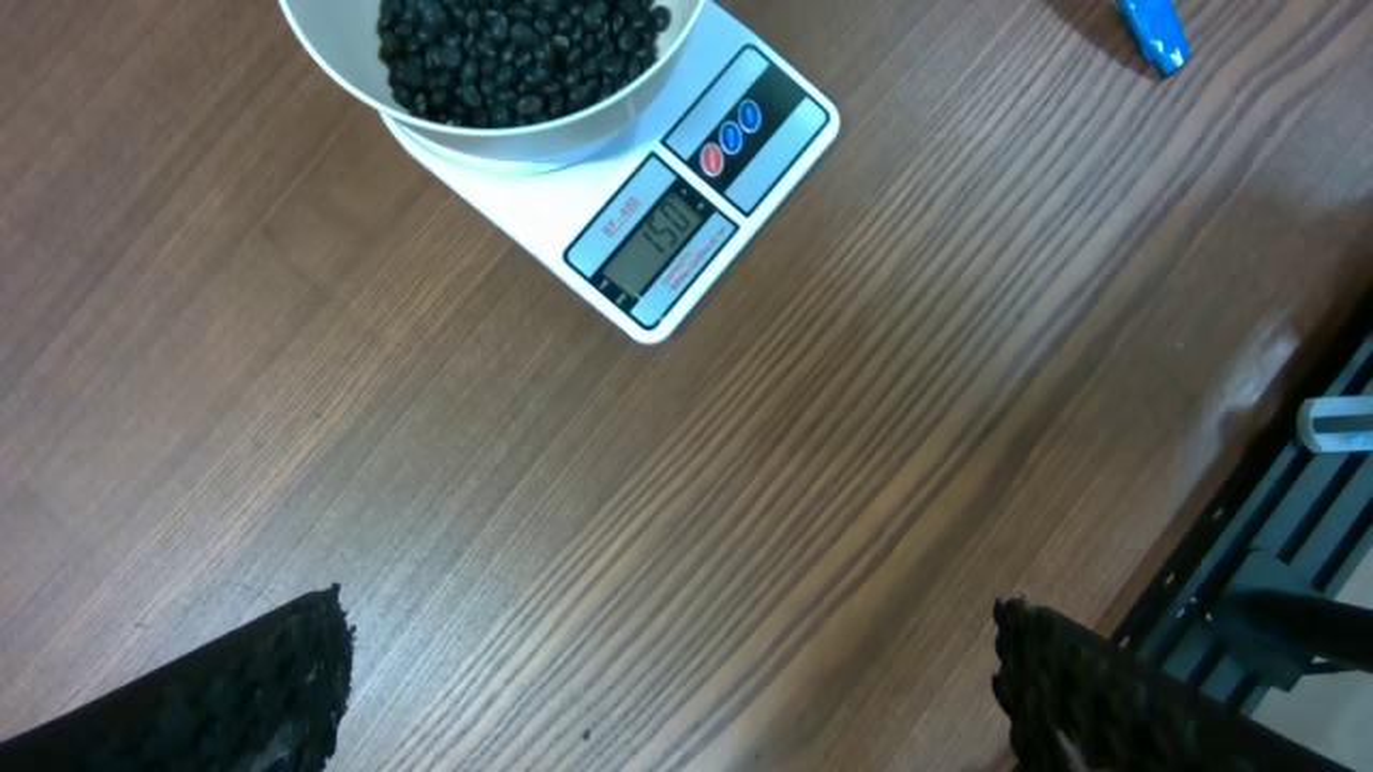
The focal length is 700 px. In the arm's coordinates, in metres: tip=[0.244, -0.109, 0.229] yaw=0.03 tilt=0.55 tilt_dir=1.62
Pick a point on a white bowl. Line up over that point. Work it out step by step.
White bowl: at (560, 136)
Spot straight below the gripper: (692, 507)
Error right in the image ≈ -0.051 m
Error up in the image ≈ 0.145 m
Image right, in the arm's axes = (cos(yaw), sin(yaw)) = (cos(0.03), sin(0.03)) = (1.000, 0.030)
Image up, in the arm's axes = (-sin(yaw), cos(yaw)) = (-0.030, 1.000)
Move = error right × image right + error up × image up = -0.051 × (1.000, 0.030) + 0.145 × (-0.030, 1.000) = (-0.055, 0.143) m
Goal = tip + move = (0.244, -0.109) + (-0.055, 0.143) = (0.189, 0.034) m
Distance to move = √((-0.055)² + 0.143²) = 0.153 m
Lined up to begin with (within 0.02 m)? 0.153 ≥ 0.02, so no
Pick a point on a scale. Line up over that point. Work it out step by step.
Scale: at (636, 217)
Spot straight below the gripper: (692, 507)
Error right in the image ≈ -0.027 m
Error up in the image ≈ 0.135 m
Image right, in the arm's axes = (cos(yaw), sin(yaw)) = (cos(0.03), sin(0.03)) = (1.000, 0.030)
Image up, in the arm's axes = (-sin(yaw), cos(yaw)) = (-0.030, 1.000)
Move = error right × image right + error up × image up = -0.027 × (1.000, 0.030) + 0.135 × (-0.030, 1.000) = (-0.031, 0.134) m
Goal = tip + move = (0.244, -0.109) + (-0.031, 0.134) = (0.213, 0.025) m
Distance to move = √((-0.031)² + 0.134²) = 0.138 m
Lined up to begin with (within 0.02 m)? 0.138 ≥ 0.02, so no
